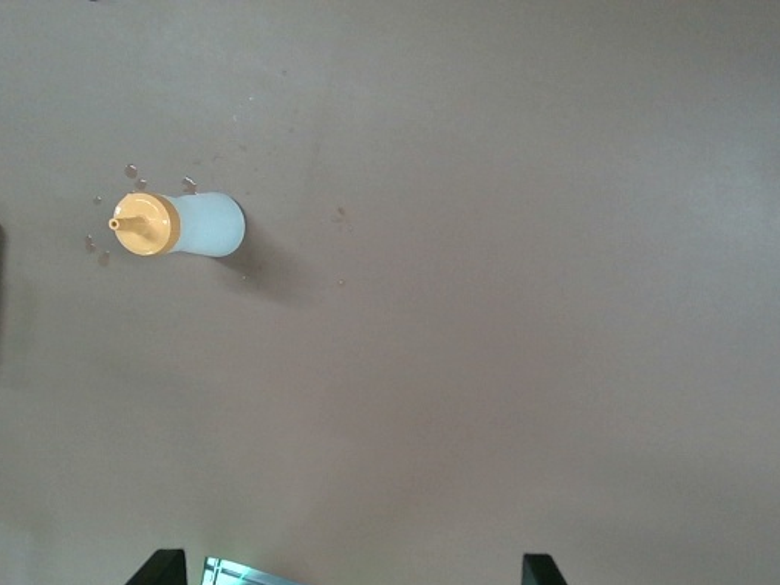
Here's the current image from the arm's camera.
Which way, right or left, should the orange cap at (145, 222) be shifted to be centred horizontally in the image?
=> Right.
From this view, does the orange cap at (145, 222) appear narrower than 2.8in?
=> Yes.
